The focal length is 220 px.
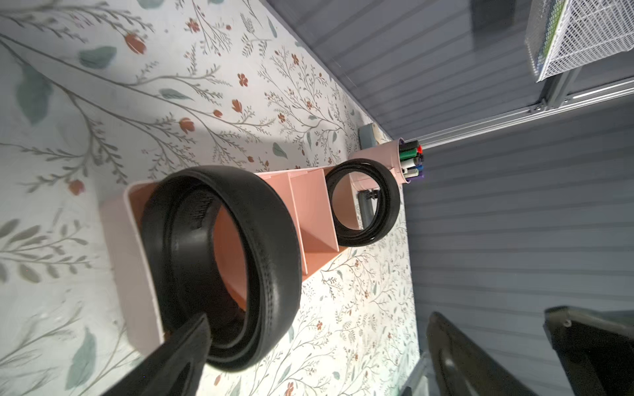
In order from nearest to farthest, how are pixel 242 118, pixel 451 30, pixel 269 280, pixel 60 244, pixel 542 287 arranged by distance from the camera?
1. pixel 269 280
2. pixel 60 244
3. pixel 242 118
4. pixel 451 30
5. pixel 542 287

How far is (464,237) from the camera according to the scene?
0.774 metres

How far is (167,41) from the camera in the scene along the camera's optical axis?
22.7cm

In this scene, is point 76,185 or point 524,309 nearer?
point 76,185

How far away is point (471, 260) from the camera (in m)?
0.752

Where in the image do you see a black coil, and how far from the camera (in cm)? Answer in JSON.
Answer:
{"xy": [267, 257], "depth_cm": 11.2}

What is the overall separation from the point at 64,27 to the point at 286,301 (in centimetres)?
24.9

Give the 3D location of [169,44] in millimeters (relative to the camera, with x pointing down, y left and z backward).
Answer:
(-147, 151, -227)

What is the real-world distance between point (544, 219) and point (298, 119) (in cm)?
77.7

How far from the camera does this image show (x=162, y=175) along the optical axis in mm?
208

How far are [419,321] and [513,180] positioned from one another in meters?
0.552

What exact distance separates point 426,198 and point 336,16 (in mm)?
674

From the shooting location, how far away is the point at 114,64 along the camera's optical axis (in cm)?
18.9

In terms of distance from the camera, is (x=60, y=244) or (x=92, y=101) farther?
(x=92, y=101)

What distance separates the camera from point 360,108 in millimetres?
609

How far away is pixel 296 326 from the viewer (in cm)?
31.7

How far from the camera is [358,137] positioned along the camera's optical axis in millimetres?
577

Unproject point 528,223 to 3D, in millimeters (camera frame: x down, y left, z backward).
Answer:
(71, -644, -677)
